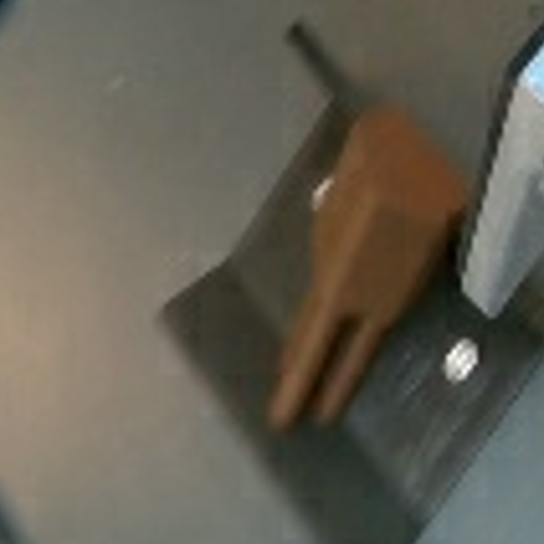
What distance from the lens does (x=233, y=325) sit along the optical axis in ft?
1.116

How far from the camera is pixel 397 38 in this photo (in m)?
0.349

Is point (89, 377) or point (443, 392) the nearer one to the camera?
point (443, 392)

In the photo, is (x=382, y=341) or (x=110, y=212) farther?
(x=110, y=212)

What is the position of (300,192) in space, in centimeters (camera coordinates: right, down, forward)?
(1.2, -2.6, 34.9)

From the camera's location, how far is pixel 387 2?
0.351 meters

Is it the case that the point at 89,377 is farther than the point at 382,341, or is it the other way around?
the point at 89,377

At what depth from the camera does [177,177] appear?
0.376 meters

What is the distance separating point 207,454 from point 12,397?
4.14 inches

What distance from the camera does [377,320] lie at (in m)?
0.301

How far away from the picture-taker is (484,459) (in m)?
0.324

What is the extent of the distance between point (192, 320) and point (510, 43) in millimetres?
159

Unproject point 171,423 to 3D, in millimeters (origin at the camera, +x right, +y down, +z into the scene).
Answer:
(-45, 51, 367)

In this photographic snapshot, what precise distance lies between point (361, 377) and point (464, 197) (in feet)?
0.291

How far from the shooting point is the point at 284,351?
34.2 centimetres

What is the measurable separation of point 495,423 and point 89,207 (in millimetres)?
202

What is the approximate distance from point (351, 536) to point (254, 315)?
8.1 centimetres

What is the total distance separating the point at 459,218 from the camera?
0.873 ft

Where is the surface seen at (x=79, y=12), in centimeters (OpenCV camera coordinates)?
(-9.8, -9.9, 40.0)

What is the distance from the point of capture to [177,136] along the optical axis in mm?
378

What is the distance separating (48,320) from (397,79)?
18.8cm
